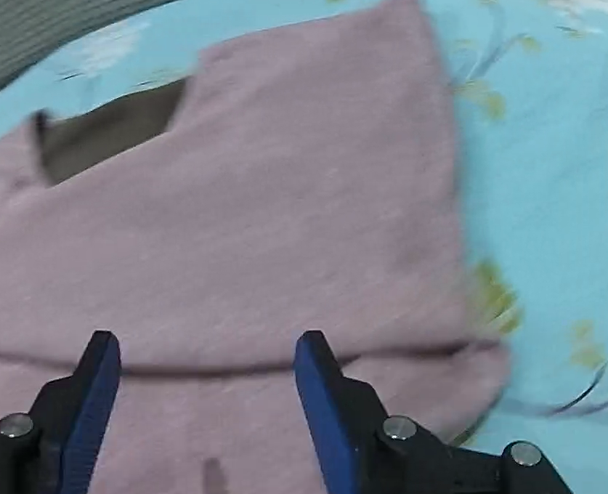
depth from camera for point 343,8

~0.272 meters.

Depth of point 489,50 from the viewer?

~0.212 meters.

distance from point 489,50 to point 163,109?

~0.206 meters.

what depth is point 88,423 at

~0.080 meters.

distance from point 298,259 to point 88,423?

~0.118 meters.

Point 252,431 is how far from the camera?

~0.157 meters.

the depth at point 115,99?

~0.300 meters.

